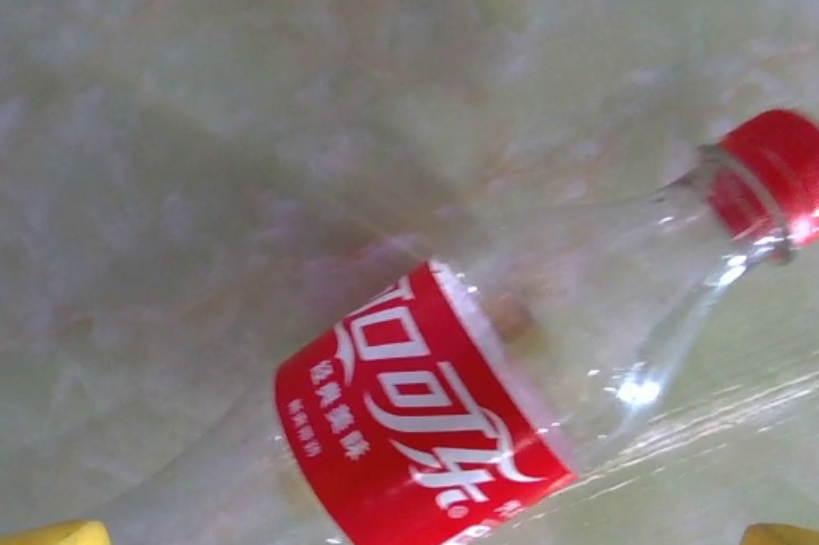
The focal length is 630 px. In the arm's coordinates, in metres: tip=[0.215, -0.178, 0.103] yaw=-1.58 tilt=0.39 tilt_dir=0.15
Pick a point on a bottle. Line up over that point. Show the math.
Bottle: at (444, 409)
Going straight down, the gripper lands at: (432, 452)
Error right in the picture ≈ 0.003 m
Error up in the picture ≈ 0.008 m
Picture right, in the arm's axes = (cos(yaw), sin(yaw)) = (cos(-1.58), sin(-1.58)) = (-0.009, -1.000)
Picture up, in the arm's axes = (-sin(yaw), cos(yaw)) = (1.000, -0.009)
Move = error right × picture right + error up × picture up = 0.003 × (-0.009, -1.000) + 0.008 × (1.000, -0.009) = (0.008, -0.003) m
Target = tip + move = (0.215, -0.178) + (0.008, -0.003) = (0.223, -0.181) m
Distance to move = √(0.008² + (-0.003)²) = 0.009 m
Already lined up (within 0.02 m)? 0.009 < 0.02, so yes
